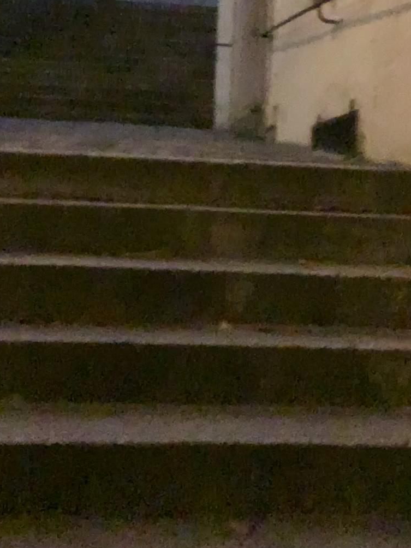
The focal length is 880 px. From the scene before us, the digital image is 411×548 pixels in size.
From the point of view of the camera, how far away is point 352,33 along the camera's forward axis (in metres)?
4.43

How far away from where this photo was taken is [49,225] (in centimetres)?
278

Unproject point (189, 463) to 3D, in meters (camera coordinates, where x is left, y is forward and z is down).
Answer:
(0.03, 1.98, 0.41)

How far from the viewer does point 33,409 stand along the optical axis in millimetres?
2048

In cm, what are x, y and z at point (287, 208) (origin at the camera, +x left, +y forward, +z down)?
(-28, 298, -22)

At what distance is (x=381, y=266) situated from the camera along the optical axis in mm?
2656

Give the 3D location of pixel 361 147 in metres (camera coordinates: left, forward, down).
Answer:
(-0.76, 4.21, -0.61)

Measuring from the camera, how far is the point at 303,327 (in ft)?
7.92

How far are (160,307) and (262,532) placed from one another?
802 millimetres

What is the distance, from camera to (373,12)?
4121mm

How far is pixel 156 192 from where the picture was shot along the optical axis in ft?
9.94

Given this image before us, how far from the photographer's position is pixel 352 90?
444cm

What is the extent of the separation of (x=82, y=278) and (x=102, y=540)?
3.09 ft

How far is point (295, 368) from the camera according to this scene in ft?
7.54

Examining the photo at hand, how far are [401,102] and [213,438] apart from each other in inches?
87.8
